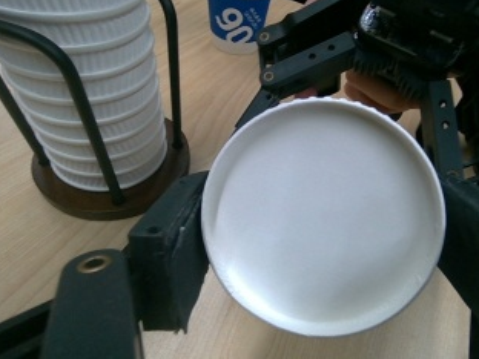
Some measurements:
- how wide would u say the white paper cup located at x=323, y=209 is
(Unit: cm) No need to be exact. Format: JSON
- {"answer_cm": 6}
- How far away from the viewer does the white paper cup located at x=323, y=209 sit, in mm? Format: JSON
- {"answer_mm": 81}
